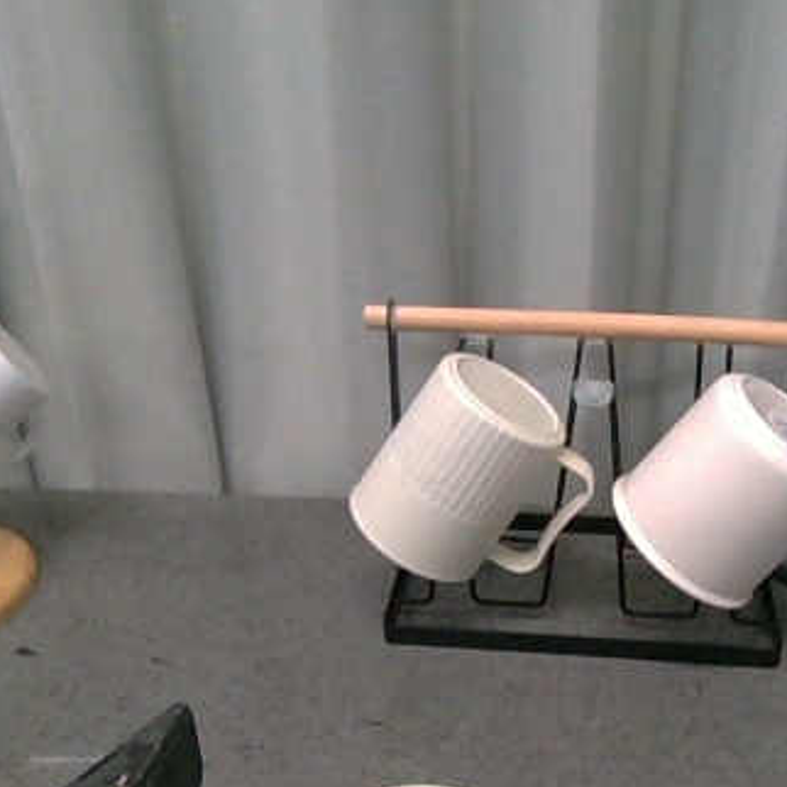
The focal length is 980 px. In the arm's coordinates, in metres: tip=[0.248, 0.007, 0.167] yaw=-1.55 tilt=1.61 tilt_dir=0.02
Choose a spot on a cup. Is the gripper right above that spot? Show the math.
Cup: at (480, 438)
Where the gripper would land: below the picture
Error right in the picture ≈ -0.024 m
Error up in the picture ≈ 0.356 m
Picture right, in the arm's axes = (cos(yaw), sin(yaw)) = (cos(-1.55), sin(-1.55)) = (0.021, -1.000)
Picture up, in the arm's axes = (-sin(yaw), cos(yaw)) = (1.000, 0.021)
Move = error right × picture right + error up × picture up = -0.024 × (0.021, -1.000) + 0.356 × (1.000, 0.021) = (0.355, 0.031) m
Goal = tip + move = (0.248, 0.007) + (0.355, 0.031) = (0.603, 0.038) m
Length of the move = √(0.355² + 0.031²) = 0.356 m
Lined up (within 0.02 m)? 0.356 ≥ 0.02, so no
